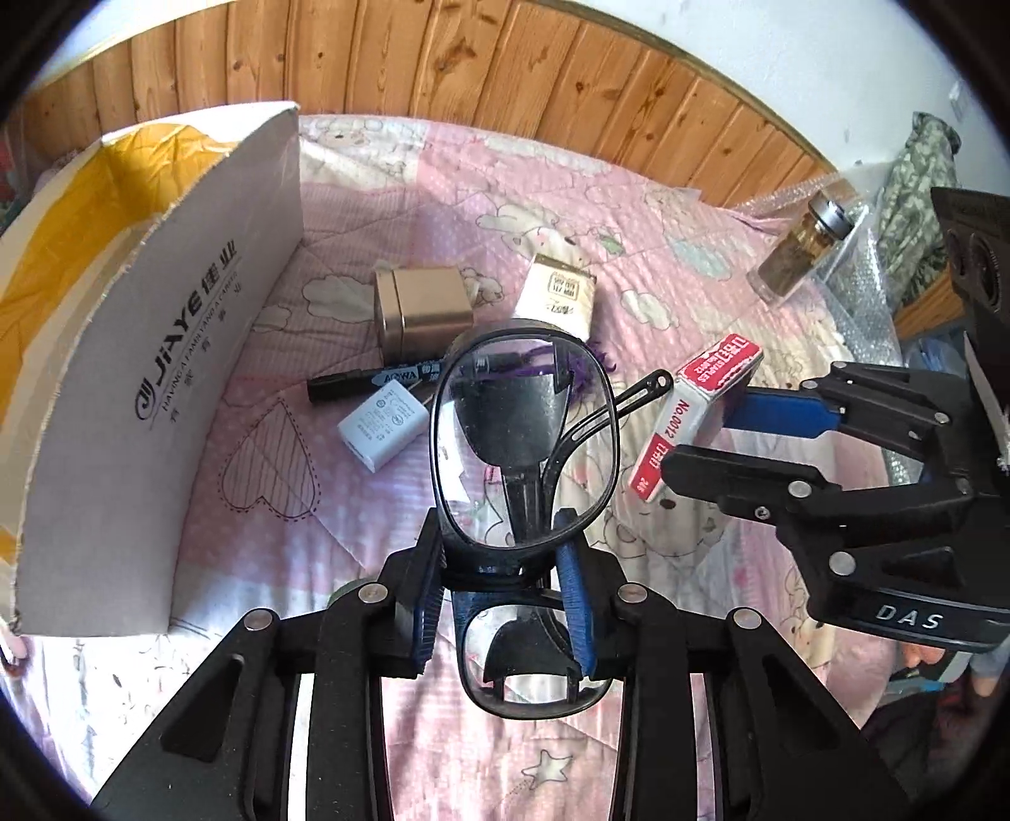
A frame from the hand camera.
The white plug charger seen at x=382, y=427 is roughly 1.8 inches across.
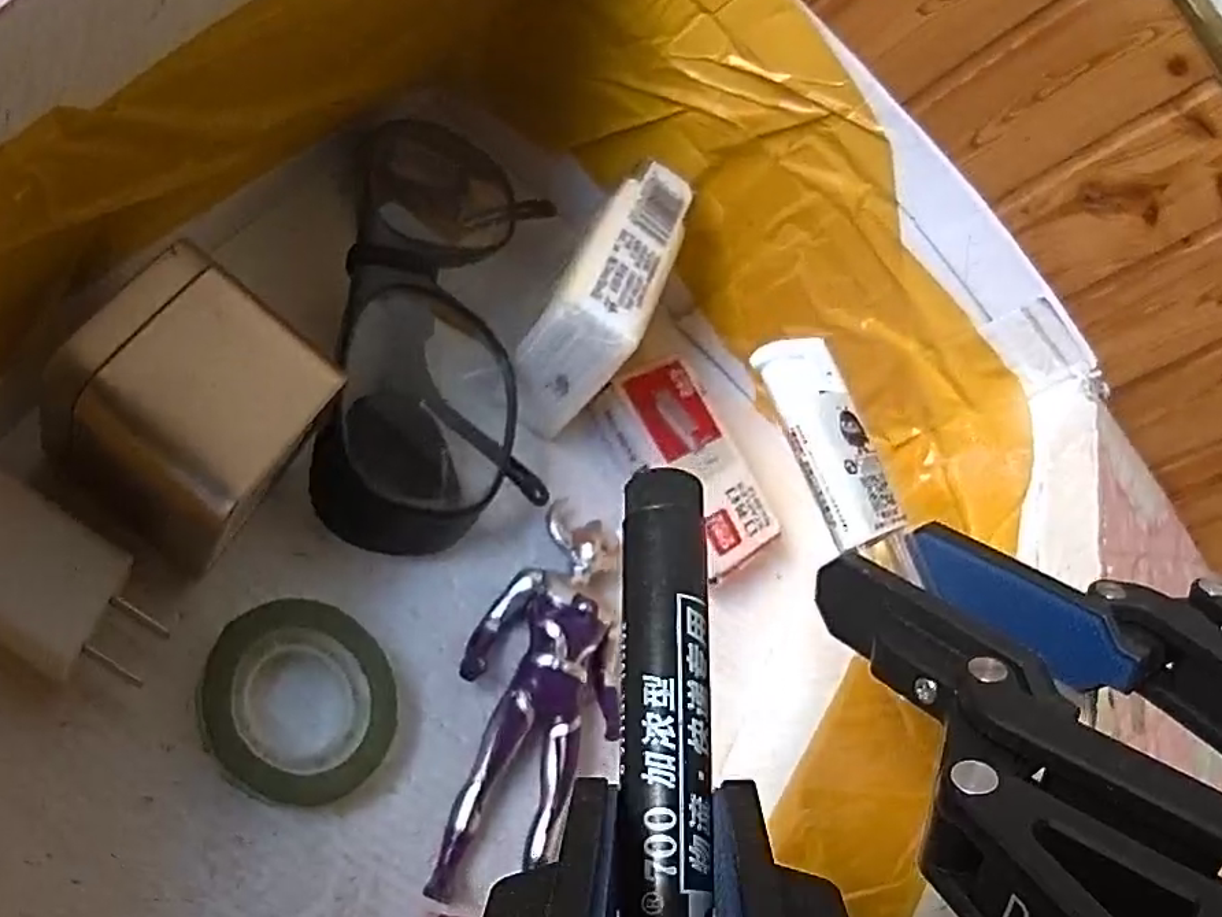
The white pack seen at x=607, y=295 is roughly 1.0 inches across.
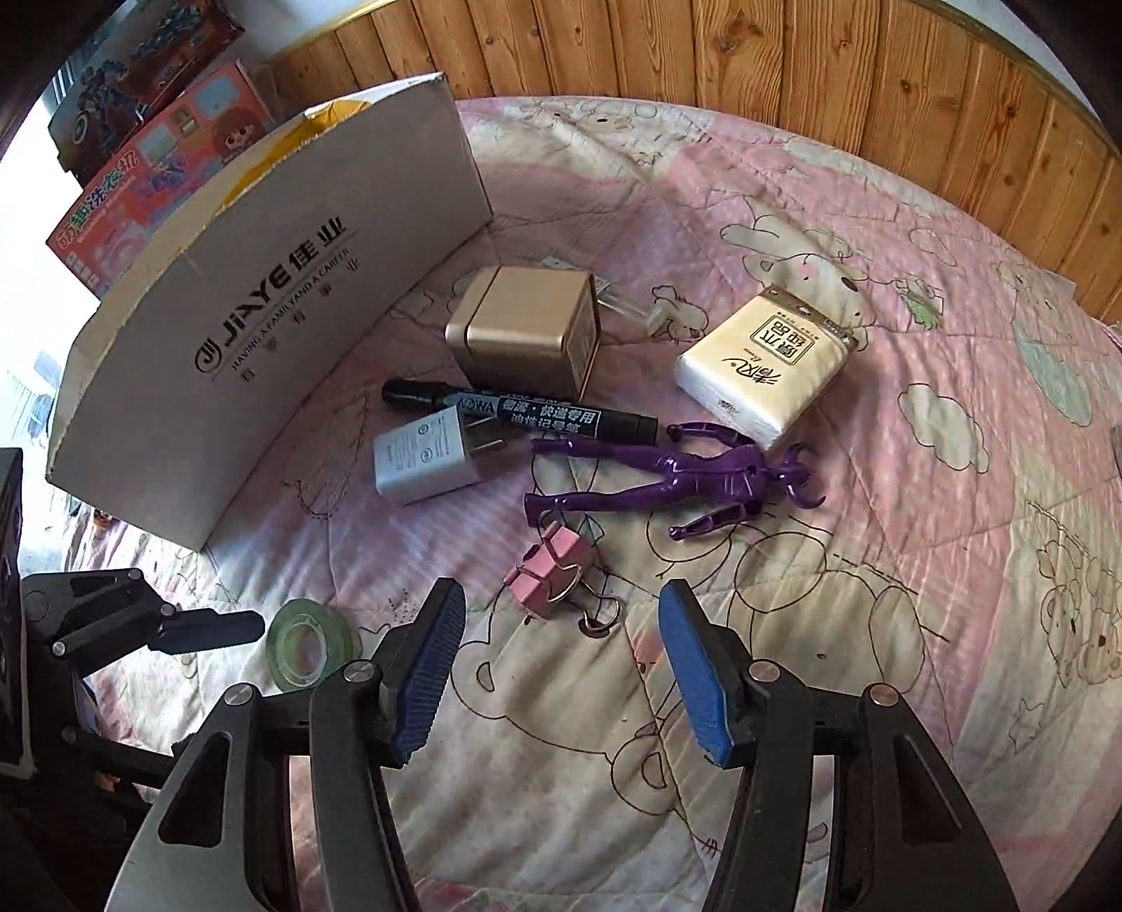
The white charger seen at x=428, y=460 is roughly 1.3 inches across.
